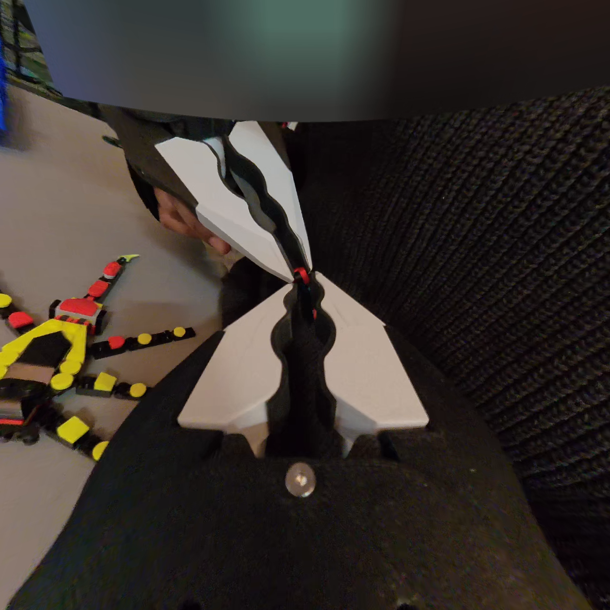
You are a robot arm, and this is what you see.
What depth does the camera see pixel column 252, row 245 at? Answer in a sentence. The distance from the camera to pixel column 252, row 245 is 13.9 cm.
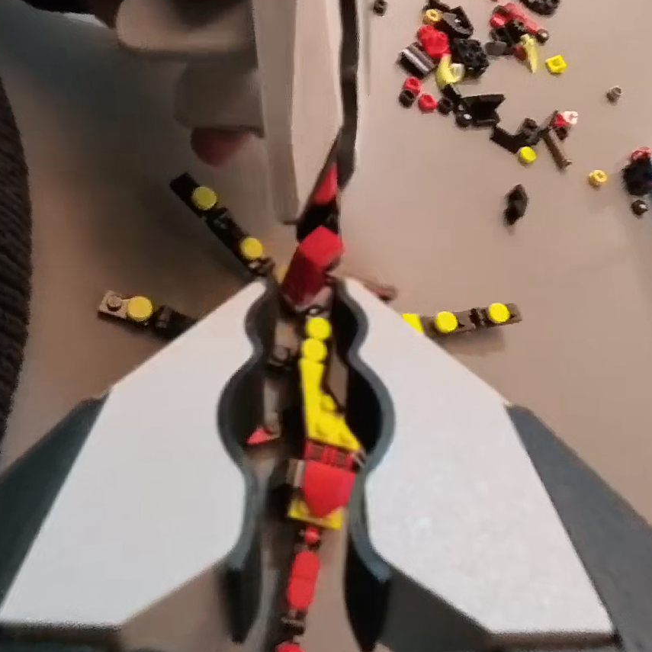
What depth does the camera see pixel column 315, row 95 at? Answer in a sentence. The distance from the camera to pixel column 315, row 95 is 14.0 cm.
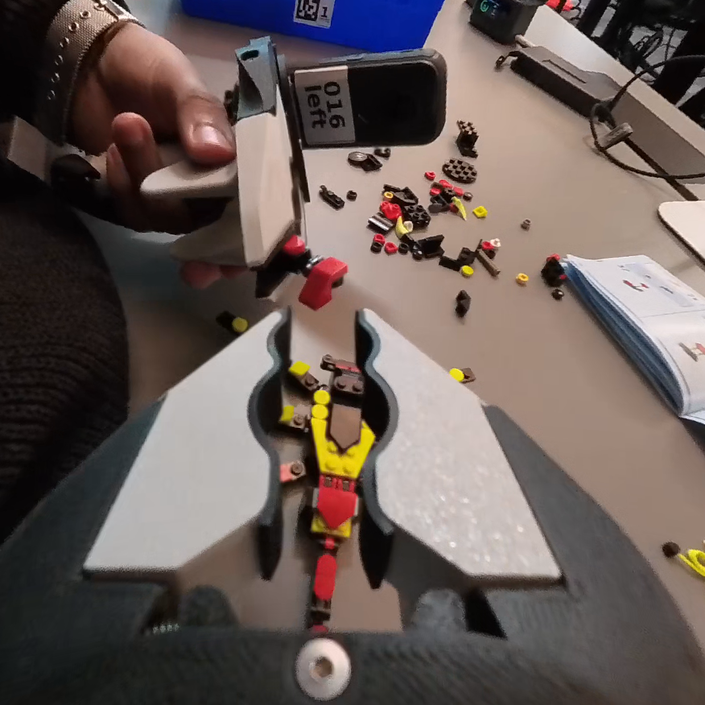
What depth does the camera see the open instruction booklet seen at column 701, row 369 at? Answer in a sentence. The distance from the camera to the open instruction booklet seen at column 701, row 369 is 30.8 cm.
